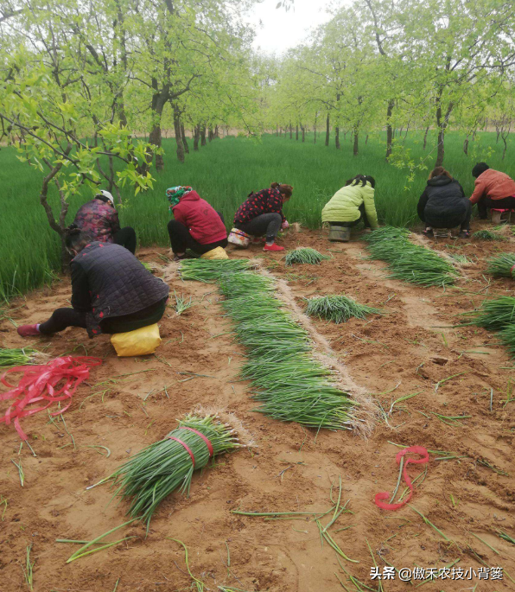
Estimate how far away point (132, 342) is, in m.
2.717
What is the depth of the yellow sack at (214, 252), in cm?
475.4
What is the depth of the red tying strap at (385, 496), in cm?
168.8
